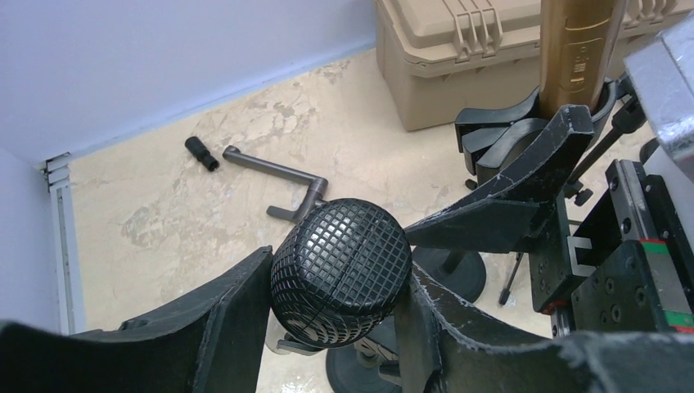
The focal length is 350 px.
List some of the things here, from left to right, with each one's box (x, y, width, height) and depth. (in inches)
1. small black cylinder: [185, 137, 34, 35]; 24.0 in
2. gray metal crank handle: [223, 146, 105, 77]; 22.1 in
3. black round base stand: [326, 346, 76, 47]; 17.3 in
4. tan plastic case: [376, 0, 318, 130]; 18.1 in
5. black round base stand: [412, 246, 75, 57]; 19.5 in
6. brown cylindrical bottle: [539, 0, 89, 119]; 6.4 in

